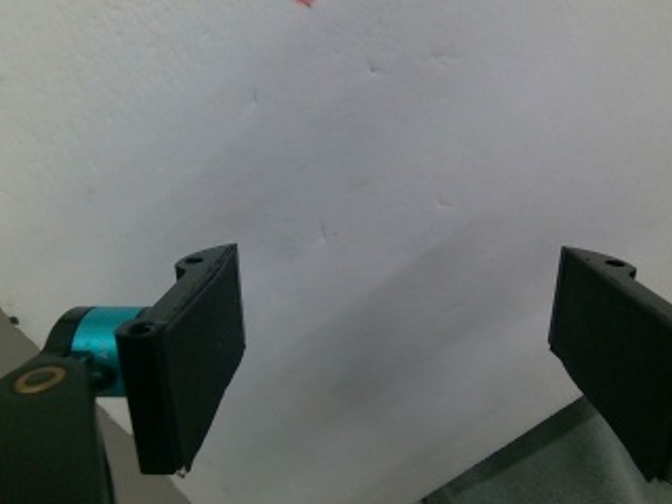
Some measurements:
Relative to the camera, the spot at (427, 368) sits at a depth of 14.8 cm.
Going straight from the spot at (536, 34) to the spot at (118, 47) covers 13.3 cm.
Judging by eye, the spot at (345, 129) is 14.5 cm from the camera.
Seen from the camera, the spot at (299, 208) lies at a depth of 14.9 cm.
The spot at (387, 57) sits 14.2 cm from the camera.
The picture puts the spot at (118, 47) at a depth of 15.0 cm.
